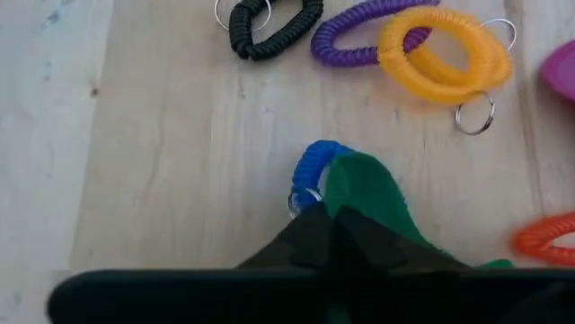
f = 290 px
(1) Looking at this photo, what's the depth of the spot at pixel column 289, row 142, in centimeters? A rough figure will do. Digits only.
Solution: 12
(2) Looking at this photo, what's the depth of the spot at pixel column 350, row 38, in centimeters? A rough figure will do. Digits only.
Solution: 14
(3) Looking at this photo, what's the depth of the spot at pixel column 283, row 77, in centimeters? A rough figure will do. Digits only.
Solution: 13
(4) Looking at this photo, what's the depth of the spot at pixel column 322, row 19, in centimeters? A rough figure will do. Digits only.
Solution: 14
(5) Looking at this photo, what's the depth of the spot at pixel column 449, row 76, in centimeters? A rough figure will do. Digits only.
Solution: 12
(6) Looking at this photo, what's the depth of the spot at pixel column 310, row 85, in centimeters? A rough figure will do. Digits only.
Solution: 13
